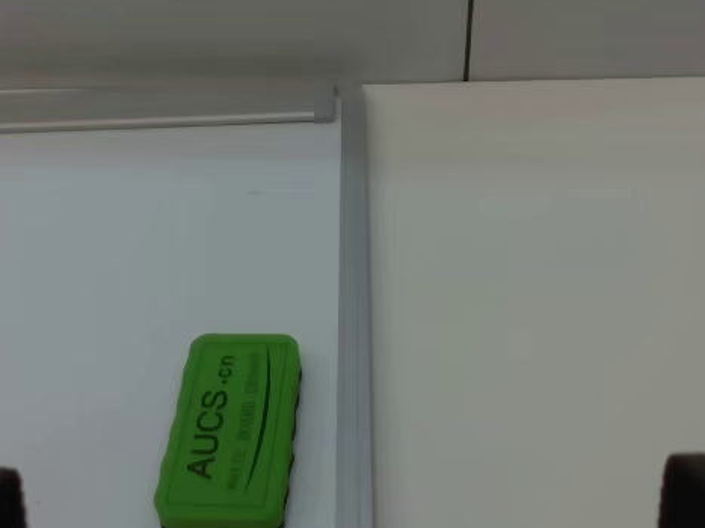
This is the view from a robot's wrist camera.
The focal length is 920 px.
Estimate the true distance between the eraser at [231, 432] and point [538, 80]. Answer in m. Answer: About 0.362 m.
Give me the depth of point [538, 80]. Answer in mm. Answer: 655 mm or so.
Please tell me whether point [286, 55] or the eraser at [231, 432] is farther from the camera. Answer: The more distant is point [286, 55].
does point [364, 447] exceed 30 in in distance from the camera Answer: no
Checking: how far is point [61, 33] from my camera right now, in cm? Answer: About 64.2 cm.
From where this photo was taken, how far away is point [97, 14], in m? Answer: Maybe 0.631 m.
